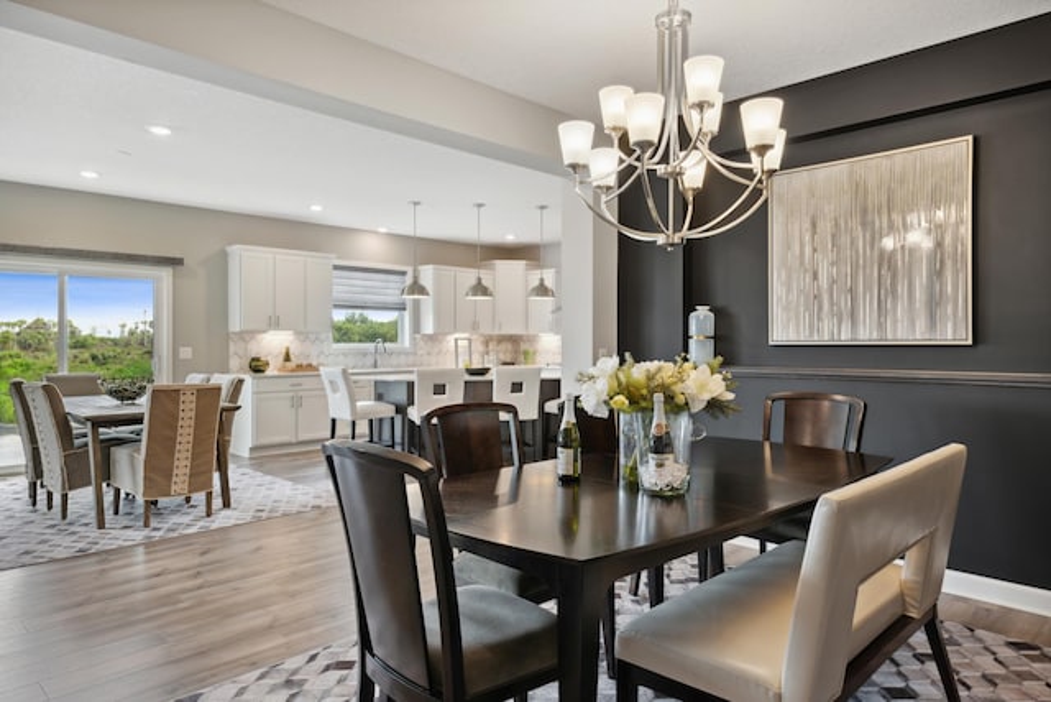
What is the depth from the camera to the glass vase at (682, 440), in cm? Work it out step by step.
Edges: (619, 436), (704, 436)
True size across the line of sight ≈ 24.6 cm
Size in the image = 704 - 619 = 85 px
Focal length ≈ 670 px
Depth = focal length · true size / size in the image = 670 · 24.6 / 85 = 193.9 cm
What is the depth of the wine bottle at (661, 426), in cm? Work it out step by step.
Edges: (653, 395), (665, 466)
True size across the line of sight ≈ 20.1 cm
Size in the image = √((665 - 653)² + (466 - 395)²) = 72 px
Depth = focal length · true size / size in the image = 670 · 20.1 / 72 = 187.0 cm
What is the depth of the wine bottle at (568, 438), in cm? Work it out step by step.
Edges: (568, 393), (568, 483)
True size across the line of sight ≈ 27.7 cm
Size in the image = 483 - 393 = 90 px
Depth = focal length · true size / size in the image = 670 · 27.7 / 90 = 206.2 cm
